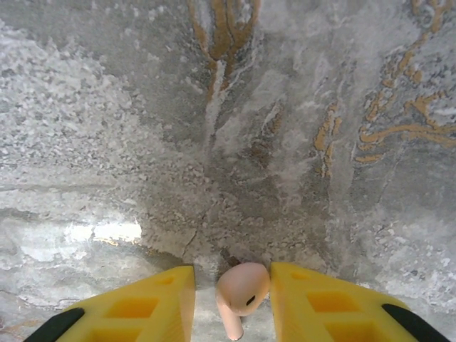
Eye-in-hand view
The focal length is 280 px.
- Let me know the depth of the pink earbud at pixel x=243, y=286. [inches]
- 3 in, roughly.
